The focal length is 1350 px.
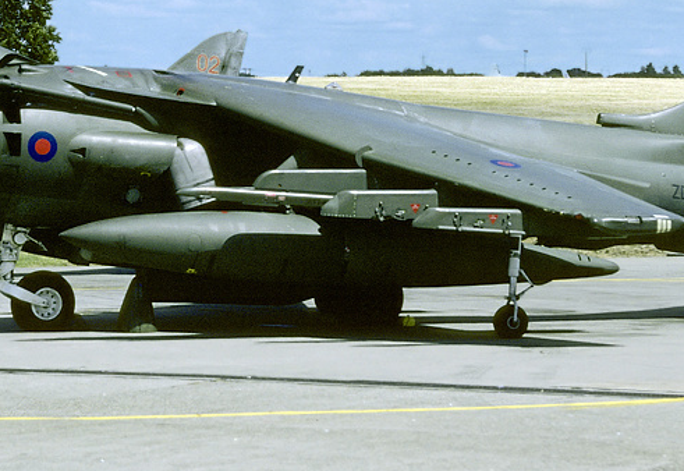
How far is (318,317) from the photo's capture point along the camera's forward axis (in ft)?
59.2

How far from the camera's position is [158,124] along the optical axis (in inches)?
628

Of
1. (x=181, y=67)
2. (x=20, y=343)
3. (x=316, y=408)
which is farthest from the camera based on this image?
(x=181, y=67)

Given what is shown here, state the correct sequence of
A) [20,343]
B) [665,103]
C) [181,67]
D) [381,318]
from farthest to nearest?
[665,103]
[181,67]
[381,318]
[20,343]

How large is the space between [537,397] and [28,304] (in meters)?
6.94

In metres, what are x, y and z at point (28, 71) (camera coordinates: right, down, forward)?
(-3.59, -1.87, 15.23)

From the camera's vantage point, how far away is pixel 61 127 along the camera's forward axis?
15348mm

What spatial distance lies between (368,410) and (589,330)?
6922 millimetres

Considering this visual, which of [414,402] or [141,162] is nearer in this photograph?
[414,402]

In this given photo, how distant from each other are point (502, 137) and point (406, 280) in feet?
11.3

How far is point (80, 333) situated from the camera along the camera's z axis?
607 inches

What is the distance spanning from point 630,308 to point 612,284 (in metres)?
4.34

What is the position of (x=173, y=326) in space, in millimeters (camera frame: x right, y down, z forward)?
(-2068, 1118, 16517)

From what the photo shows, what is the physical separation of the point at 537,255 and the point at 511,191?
1.33 meters

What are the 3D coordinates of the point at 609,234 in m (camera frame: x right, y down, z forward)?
(2.87, -0.01, 14.66)

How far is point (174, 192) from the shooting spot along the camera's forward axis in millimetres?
15666

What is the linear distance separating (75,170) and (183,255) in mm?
1871

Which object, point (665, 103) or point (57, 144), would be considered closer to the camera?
point (57, 144)

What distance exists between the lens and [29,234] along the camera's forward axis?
15.8m

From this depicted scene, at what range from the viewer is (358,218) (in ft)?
48.0

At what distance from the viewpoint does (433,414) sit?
10.1 meters

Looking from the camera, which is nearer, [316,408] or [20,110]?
[316,408]

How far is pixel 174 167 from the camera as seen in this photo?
15.6 metres
